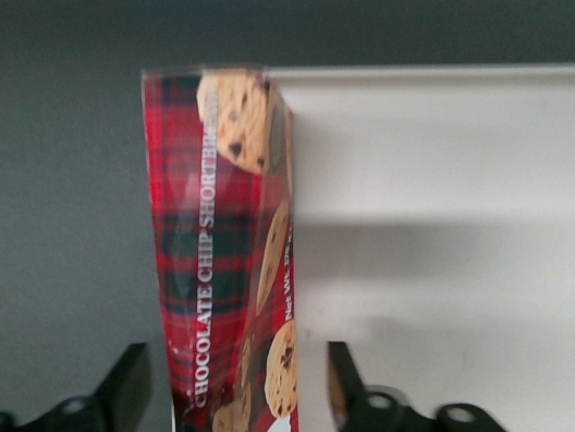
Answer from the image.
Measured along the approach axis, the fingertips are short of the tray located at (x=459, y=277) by 0.049 metres.
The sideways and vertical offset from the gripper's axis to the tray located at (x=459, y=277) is 0.109 metres right and 0.014 metres up.
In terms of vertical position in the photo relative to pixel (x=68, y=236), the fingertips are further down.
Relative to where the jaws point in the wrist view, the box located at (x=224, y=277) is 0.043 metres up.
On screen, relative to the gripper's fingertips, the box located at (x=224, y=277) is higher.
